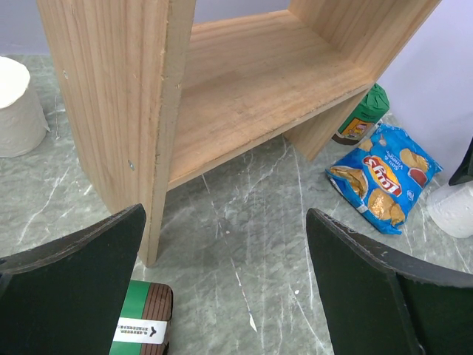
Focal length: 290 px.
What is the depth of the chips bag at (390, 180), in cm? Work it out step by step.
Actual span ≈ 16.5 cm
Opposite edges: (357, 147), (414, 203)
Span in pixels = √((414 − 357)² + (203 − 147)²) = 80 px
Depth = focal length × actual span / span in pixels = 290 × 16.5 / 80 = 59.8 cm
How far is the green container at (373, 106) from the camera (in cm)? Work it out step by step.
Actual span ≈ 14.3 cm
Opposite edges: (342, 144), (385, 92)
Span in pixels = √((385 − 342)² + (144 − 92)²) = 67 px
Depth = focal length × actual span / span in pixels = 290 × 14.3 / 67 = 61.9 cm
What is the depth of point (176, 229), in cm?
45.3
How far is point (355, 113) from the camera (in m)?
0.607
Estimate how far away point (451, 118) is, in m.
0.726
